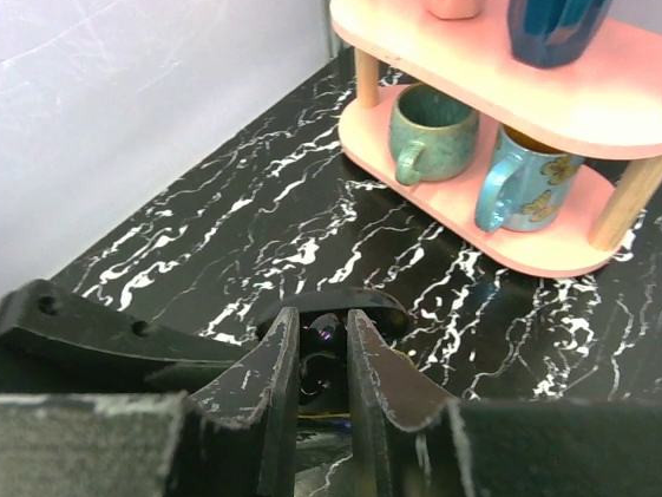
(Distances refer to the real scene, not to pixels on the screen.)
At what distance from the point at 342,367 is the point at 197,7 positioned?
1.964 feet

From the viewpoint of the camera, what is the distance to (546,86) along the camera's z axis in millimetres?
394

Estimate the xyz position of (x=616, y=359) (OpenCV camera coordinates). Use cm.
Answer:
(27.7, 10.7, 44.2)

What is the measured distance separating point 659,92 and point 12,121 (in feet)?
2.049

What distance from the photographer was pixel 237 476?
0.169ft

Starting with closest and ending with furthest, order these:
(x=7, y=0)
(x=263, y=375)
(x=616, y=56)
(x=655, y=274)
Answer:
1. (x=263, y=375)
2. (x=616, y=56)
3. (x=7, y=0)
4. (x=655, y=274)

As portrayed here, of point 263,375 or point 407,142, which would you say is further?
point 407,142

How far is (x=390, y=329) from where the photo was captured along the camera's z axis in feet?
0.555

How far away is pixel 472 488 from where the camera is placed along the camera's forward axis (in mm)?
34

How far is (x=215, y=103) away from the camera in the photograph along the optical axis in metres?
0.700

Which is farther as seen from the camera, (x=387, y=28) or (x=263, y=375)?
(x=387, y=28)

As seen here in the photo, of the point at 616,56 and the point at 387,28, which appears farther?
the point at 387,28

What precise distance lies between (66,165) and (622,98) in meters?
0.595

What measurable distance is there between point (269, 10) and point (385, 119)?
0.251 meters

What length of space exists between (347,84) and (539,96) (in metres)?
0.418

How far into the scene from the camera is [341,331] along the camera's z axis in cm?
15.4

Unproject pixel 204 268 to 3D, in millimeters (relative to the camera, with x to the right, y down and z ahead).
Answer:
(-151, 24, 553)

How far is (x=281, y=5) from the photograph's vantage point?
0.711 meters

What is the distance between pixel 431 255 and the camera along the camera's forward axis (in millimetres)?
536

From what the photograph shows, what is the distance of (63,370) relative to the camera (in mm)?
161

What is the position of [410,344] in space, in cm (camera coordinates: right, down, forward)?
(8.1, 9.8, 47.1)

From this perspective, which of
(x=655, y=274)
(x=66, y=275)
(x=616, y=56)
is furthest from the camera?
(x=66, y=275)

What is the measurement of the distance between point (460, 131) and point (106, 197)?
0.466 metres
